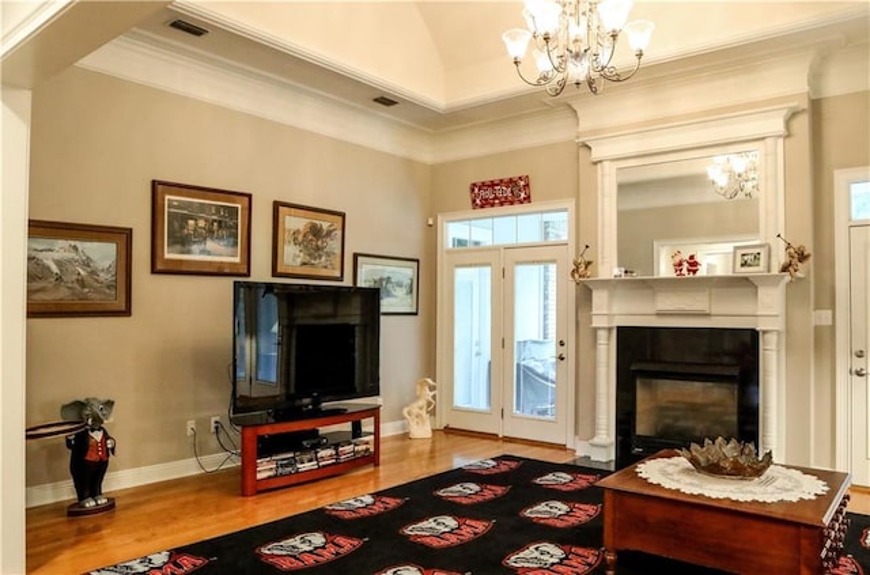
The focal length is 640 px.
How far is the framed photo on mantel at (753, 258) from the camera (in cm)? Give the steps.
Edges: (732, 258), (770, 258)
Real span ~ 27.5 cm
Apparent span = 770 - 732 = 38 px
Distance = focal length * real span / apparent span = 640 * 27.5 / 38 = 463.2 cm
